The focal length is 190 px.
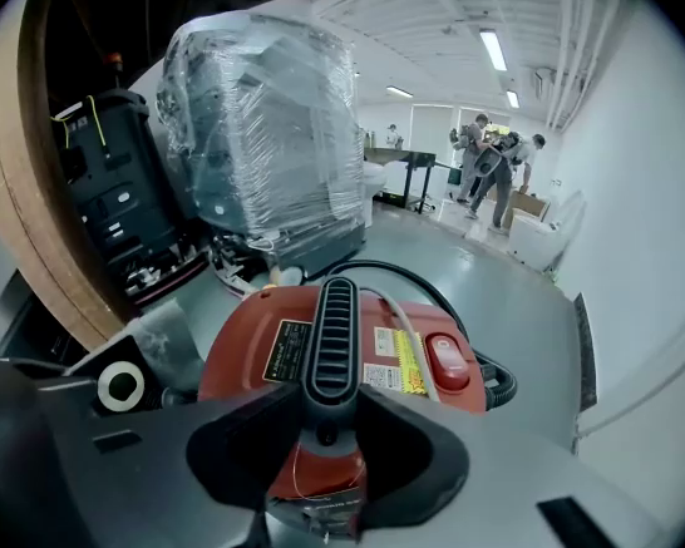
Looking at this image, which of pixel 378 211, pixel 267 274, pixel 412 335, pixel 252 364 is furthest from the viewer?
pixel 378 211

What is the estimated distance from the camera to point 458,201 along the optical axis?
320.9 cm

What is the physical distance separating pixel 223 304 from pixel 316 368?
815 mm

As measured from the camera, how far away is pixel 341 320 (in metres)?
0.121

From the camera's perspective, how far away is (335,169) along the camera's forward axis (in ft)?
2.269

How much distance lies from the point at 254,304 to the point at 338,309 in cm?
10.0

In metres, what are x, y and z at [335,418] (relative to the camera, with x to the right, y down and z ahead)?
(-0.003, 0.076, 0.084)

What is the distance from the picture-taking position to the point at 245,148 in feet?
1.461

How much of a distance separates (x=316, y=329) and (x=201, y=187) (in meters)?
0.766

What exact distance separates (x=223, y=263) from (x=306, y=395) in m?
0.886

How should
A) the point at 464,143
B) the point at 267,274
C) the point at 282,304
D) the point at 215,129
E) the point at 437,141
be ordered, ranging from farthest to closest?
the point at 437,141
the point at 464,143
the point at 267,274
the point at 215,129
the point at 282,304

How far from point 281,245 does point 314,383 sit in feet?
2.069

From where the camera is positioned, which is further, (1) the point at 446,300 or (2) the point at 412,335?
(1) the point at 446,300

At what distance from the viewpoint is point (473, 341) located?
0.617 meters

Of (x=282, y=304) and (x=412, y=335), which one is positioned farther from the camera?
(x=282, y=304)

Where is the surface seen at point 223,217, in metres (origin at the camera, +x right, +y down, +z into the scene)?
(-0.414, -0.208, 0.592)

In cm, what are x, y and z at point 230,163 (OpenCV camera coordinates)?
(-31.4, -32.5, 45.9)

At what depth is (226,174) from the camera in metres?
0.483

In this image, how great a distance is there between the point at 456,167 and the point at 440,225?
14.944 ft

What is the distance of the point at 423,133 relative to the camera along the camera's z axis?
458.3cm

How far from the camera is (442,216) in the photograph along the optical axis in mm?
2267

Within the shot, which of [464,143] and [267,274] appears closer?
[267,274]

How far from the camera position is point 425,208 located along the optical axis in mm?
2253
